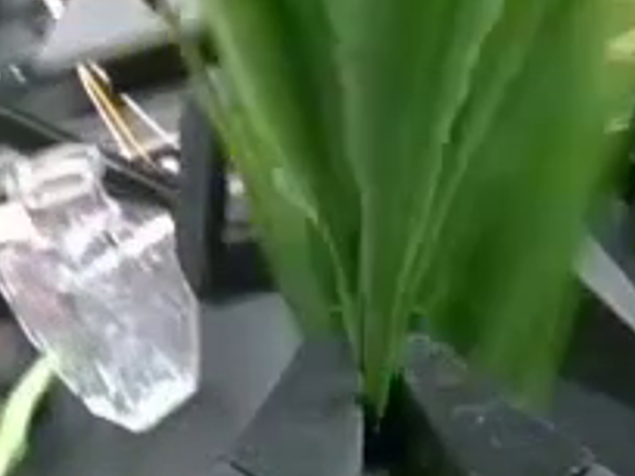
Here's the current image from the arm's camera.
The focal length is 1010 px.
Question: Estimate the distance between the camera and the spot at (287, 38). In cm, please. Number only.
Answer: 10.6

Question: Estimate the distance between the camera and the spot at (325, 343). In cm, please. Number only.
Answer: 10.3

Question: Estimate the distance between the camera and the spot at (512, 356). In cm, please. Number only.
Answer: 13.2

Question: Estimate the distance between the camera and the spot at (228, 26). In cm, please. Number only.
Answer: 10.6

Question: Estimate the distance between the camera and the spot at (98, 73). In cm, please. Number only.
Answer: 93.7

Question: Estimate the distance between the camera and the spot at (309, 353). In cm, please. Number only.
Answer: 10.1

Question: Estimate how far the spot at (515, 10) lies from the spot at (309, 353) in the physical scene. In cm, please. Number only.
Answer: 4.3

